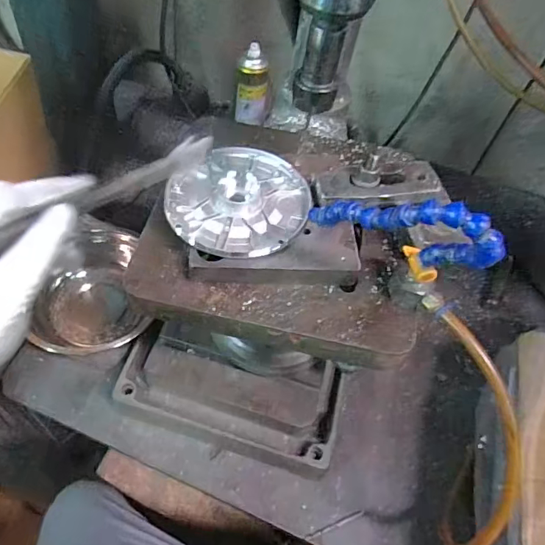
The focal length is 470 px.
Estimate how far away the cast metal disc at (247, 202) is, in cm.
44.7
